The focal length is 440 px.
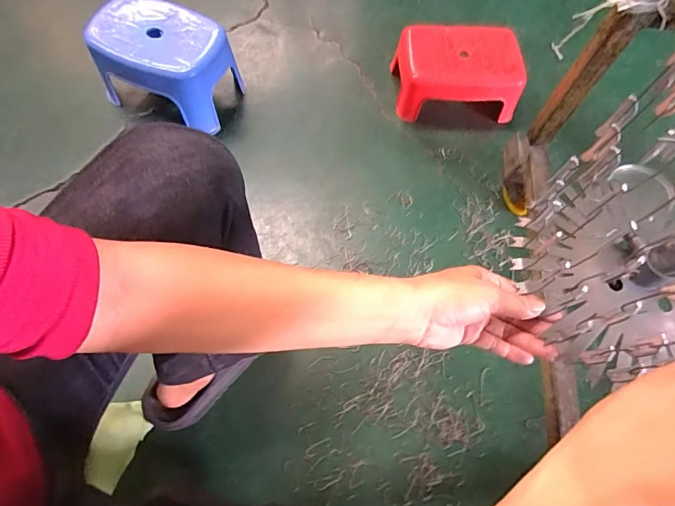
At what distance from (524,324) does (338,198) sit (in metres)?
0.508

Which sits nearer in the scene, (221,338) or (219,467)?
(221,338)

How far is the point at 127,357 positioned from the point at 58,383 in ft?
0.199

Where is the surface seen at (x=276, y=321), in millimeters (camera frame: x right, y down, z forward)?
(-43, 48, 312)

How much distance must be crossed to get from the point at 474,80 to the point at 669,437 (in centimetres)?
79.0

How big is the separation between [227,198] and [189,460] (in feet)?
1.491

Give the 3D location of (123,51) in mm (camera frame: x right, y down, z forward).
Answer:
(-370, -349, 765)

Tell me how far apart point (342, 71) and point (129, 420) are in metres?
0.777

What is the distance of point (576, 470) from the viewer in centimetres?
18.2

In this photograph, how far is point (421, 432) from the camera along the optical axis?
2.240 feet

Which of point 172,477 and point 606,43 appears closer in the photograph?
point 606,43

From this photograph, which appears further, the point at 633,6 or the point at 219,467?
the point at 219,467

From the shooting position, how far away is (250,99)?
0.925 m

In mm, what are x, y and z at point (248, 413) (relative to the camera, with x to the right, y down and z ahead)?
(-135, 244, 680)

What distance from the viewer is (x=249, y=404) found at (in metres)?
0.685

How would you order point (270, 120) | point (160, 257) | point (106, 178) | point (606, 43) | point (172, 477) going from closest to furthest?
point (160, 257) → point (106, 178) → point (606, 43) → point (172, 477) → point (270, 120)

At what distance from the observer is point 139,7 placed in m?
0.806

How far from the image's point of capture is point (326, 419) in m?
0.680

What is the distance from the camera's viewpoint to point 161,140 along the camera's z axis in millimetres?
341

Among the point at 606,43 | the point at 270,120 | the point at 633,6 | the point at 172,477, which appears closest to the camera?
the point at 633,6

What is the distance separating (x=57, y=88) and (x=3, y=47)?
15.2cm

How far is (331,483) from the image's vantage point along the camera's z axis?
650 mm

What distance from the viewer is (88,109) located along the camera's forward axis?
96.8cm
